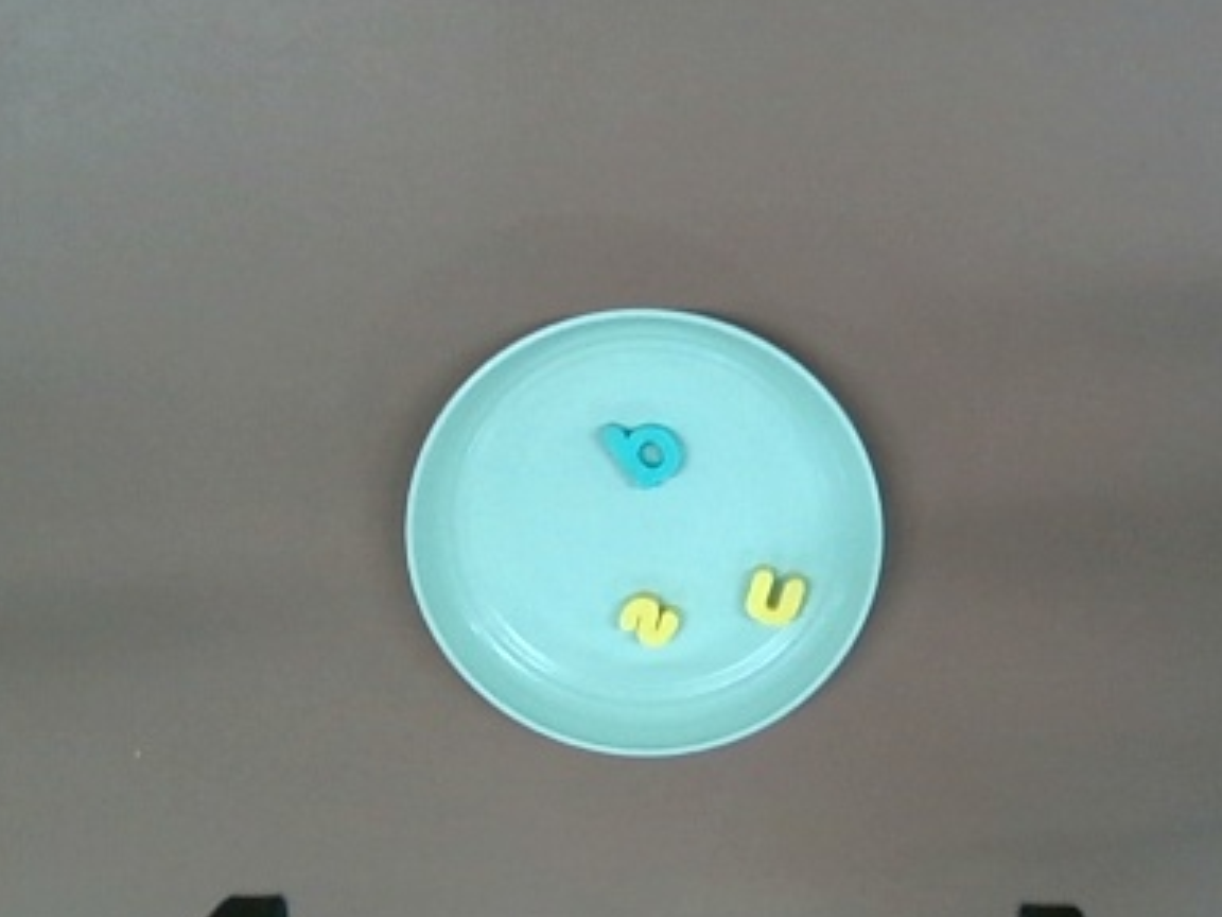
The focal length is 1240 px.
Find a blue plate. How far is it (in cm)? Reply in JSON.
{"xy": [644, 507], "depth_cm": 53.1}
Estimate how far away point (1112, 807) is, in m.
0.584
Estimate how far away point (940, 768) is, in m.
0.576
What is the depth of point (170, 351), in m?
0.508
